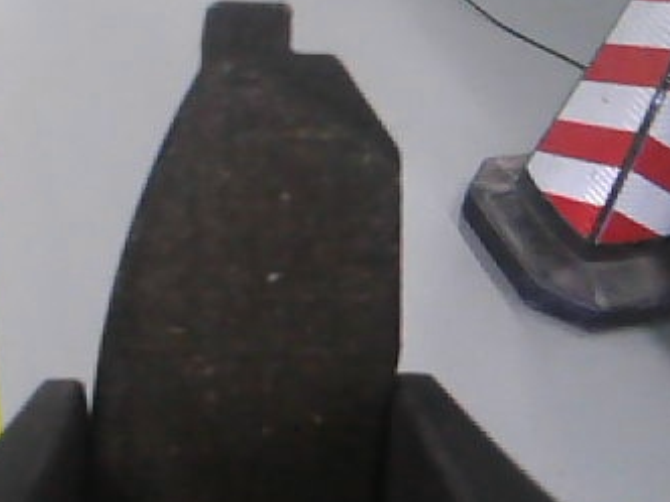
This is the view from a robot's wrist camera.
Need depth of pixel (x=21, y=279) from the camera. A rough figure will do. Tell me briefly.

I'd say 1.4 metres.

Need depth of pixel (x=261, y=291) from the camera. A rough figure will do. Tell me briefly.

I'd say 0.1 metres.

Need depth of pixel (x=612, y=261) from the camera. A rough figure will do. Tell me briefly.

I'd say 1.6 metres.

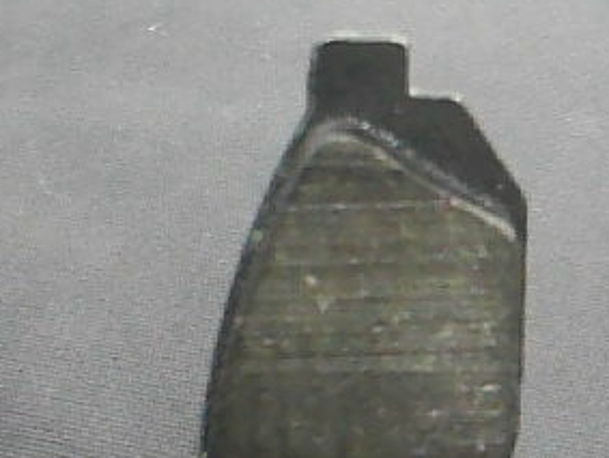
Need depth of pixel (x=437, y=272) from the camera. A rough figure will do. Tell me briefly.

I'd say 0.1 metres.

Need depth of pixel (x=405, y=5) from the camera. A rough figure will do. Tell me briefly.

I'd say 0.6 metres.

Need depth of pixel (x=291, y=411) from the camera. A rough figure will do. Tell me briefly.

I'd say 0.1 metres.

